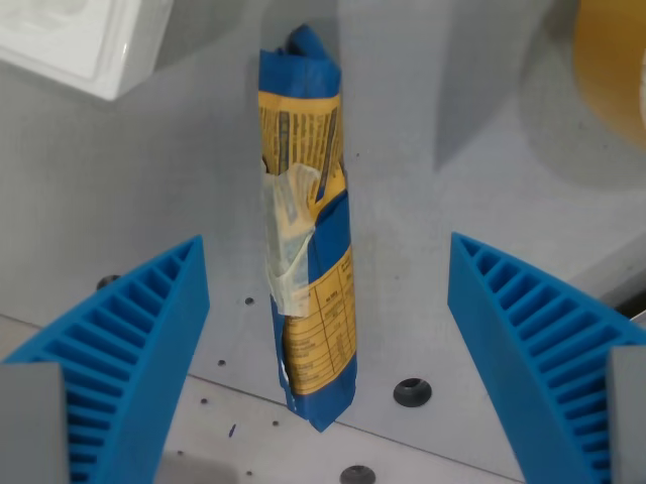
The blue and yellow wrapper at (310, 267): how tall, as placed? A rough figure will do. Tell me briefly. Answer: It stands 4cm high.
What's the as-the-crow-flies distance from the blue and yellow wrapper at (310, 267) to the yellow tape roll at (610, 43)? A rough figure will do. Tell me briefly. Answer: Estimated: 12cm.
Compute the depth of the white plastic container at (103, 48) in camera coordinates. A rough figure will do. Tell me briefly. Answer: It's 17cm away.
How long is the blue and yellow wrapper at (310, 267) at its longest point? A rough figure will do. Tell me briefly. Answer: I'd guess 15cm.
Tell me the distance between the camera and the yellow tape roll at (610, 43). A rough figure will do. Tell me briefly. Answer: That's 19cm.
